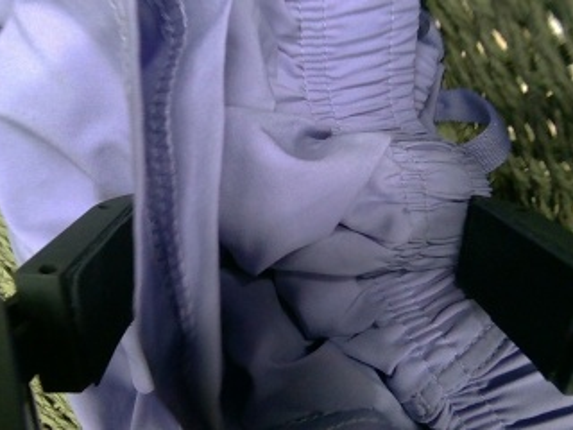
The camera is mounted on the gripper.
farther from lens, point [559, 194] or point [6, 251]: point [6, 251]
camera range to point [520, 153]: 4.1 inches
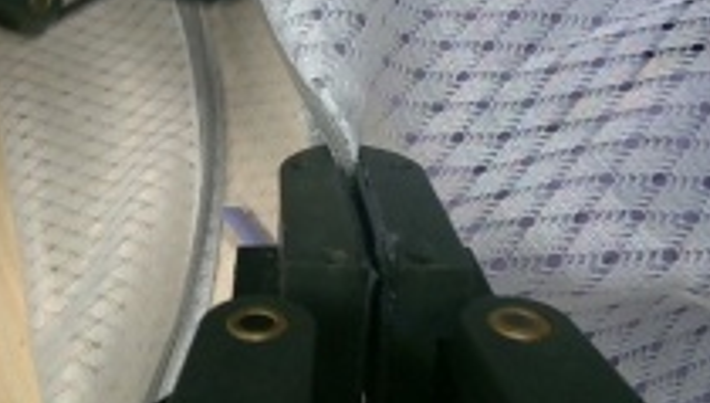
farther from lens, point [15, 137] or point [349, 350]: point [15, 137]
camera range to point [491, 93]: 7.4 inches
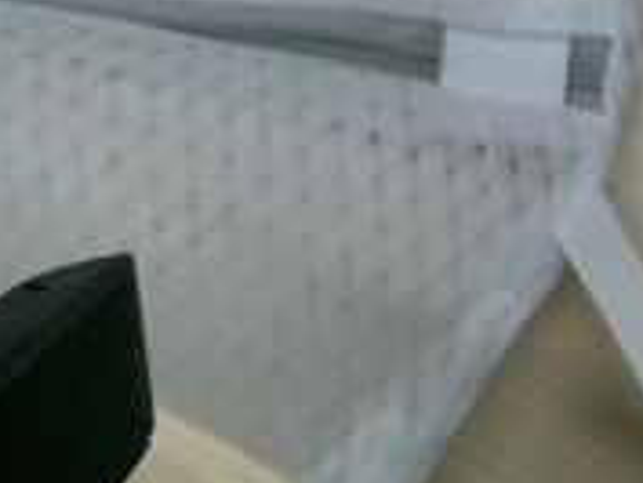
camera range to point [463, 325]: 5.7 inches
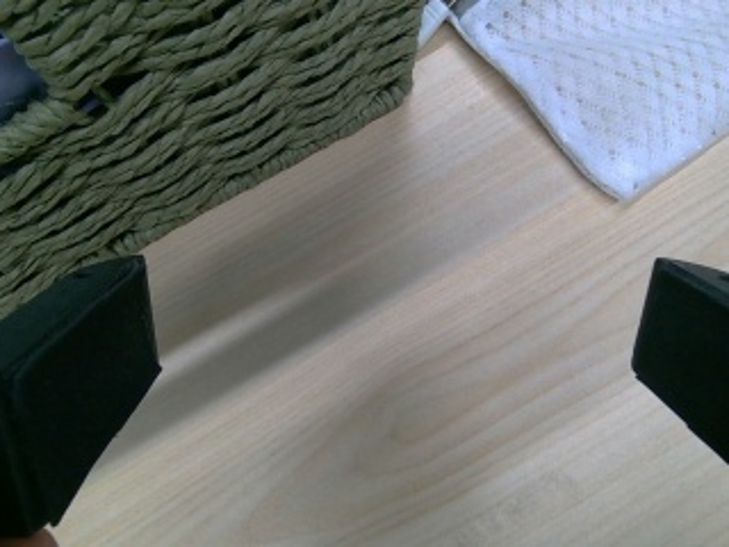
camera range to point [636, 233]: 6.3 inches
